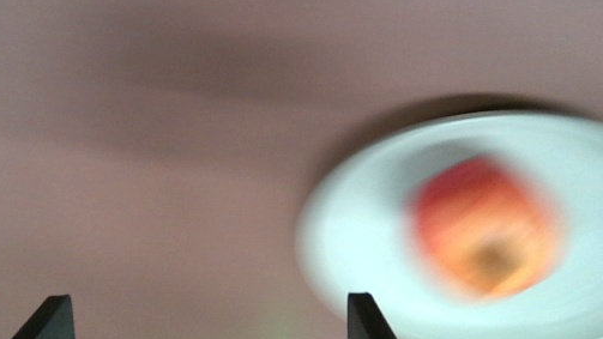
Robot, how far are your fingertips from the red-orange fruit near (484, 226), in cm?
17.7
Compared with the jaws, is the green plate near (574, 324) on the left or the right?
right
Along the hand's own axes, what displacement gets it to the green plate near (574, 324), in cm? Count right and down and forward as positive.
24.9, 9.5, 15.0
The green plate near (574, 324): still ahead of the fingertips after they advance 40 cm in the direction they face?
No.
